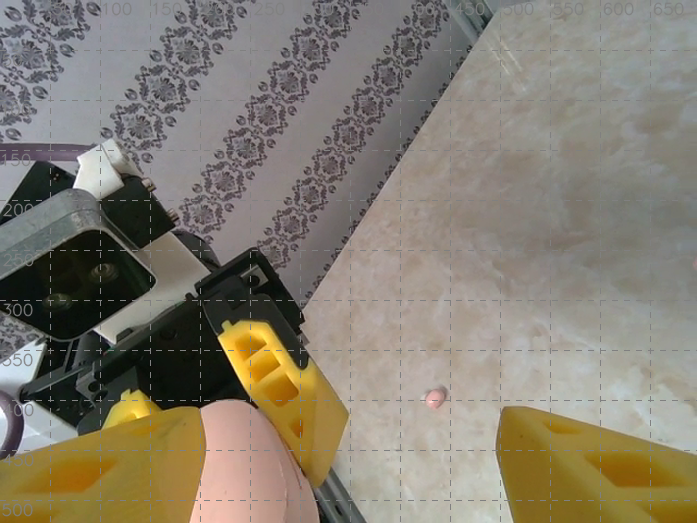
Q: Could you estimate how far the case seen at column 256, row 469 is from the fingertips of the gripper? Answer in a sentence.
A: Measured at the fingertips, my distance to the case seen at column 256, row 469 is 47 millimetres.
